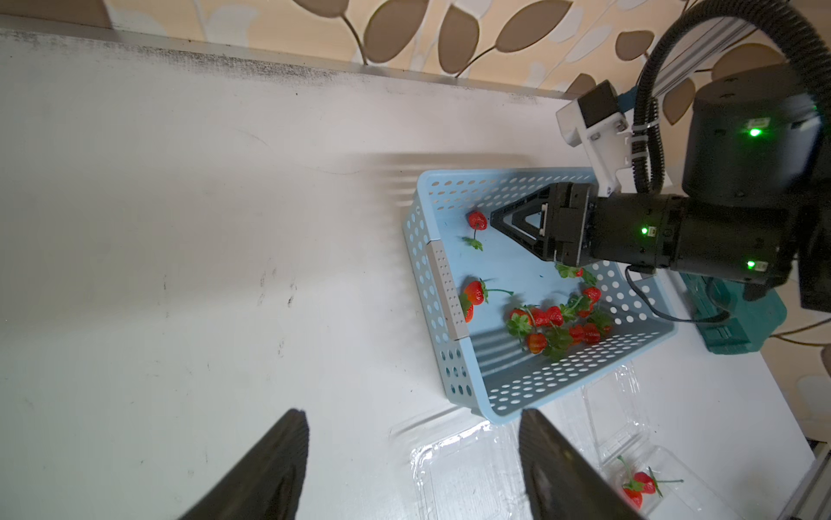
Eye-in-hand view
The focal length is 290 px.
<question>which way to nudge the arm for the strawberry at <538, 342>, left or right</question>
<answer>right</answer>
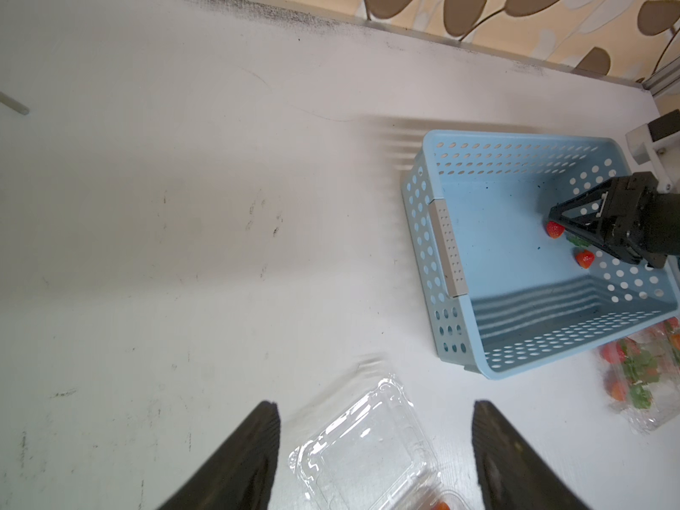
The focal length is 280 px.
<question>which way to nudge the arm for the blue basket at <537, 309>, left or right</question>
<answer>right</answer>
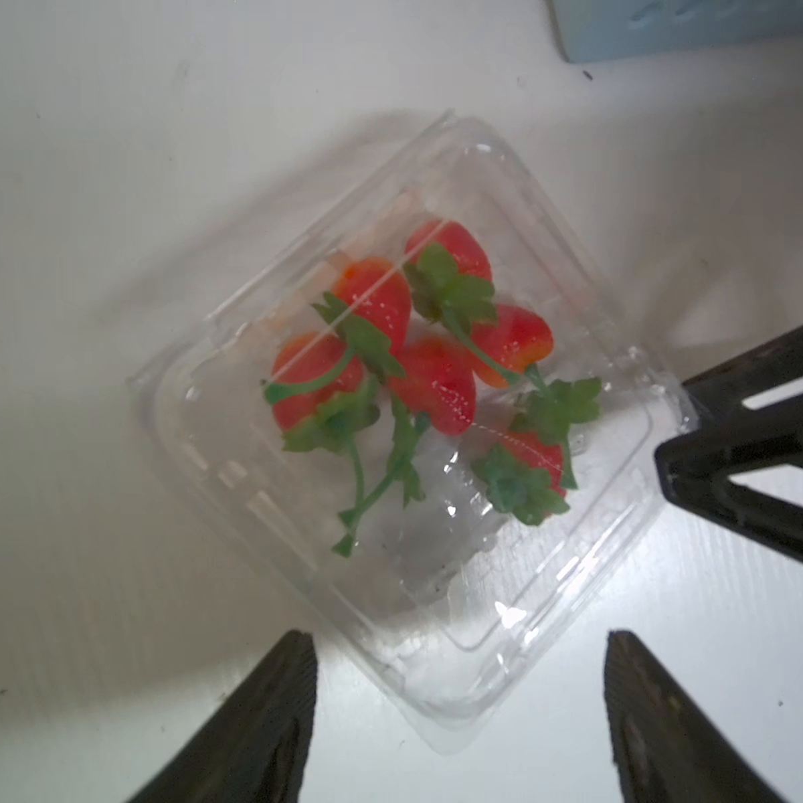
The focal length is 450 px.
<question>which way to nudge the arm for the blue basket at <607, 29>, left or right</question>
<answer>right</answer>
